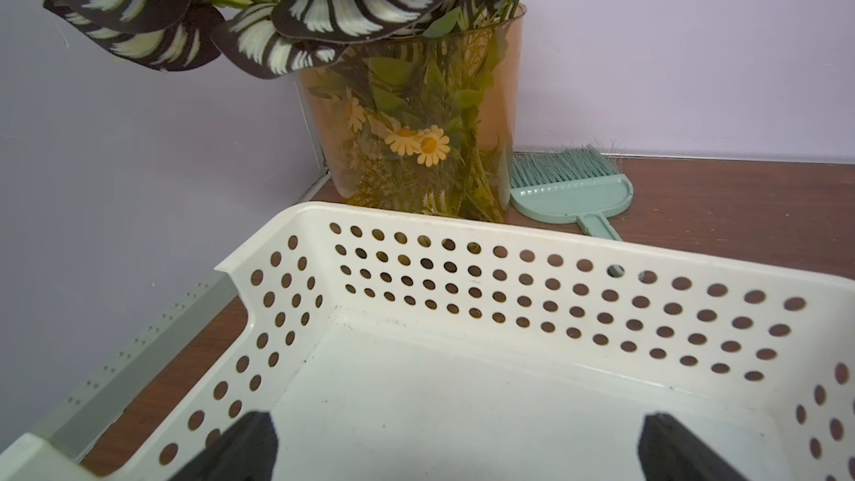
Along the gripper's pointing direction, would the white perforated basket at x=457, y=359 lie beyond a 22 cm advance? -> No
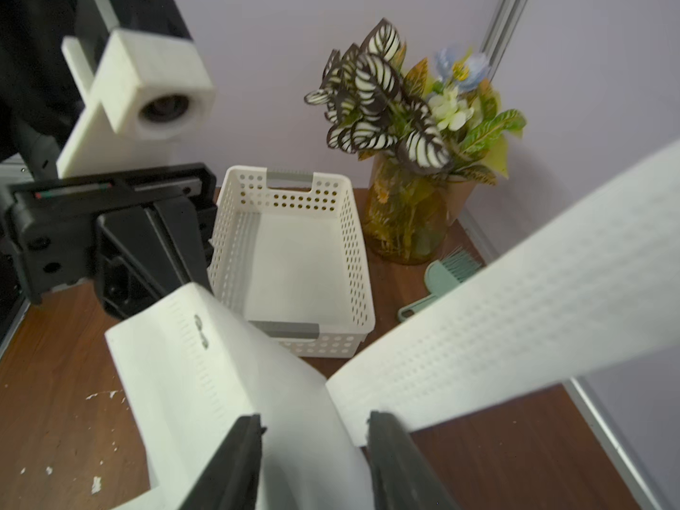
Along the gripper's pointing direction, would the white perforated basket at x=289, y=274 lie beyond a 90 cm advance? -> No
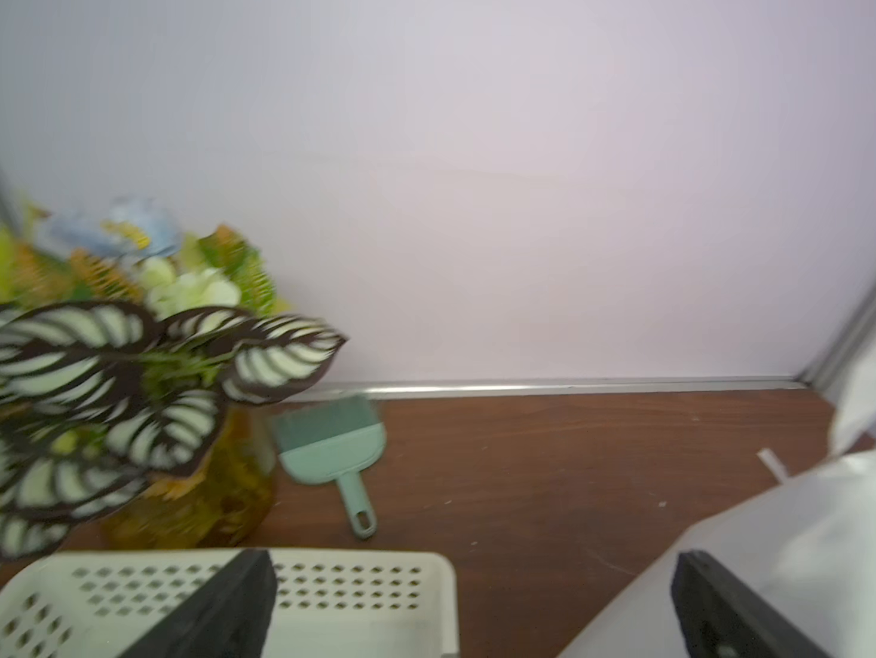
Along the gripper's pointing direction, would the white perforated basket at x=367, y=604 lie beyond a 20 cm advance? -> No
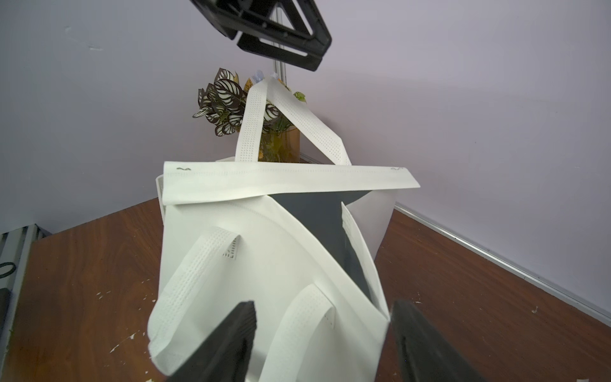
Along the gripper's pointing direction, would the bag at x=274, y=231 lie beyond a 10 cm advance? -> No
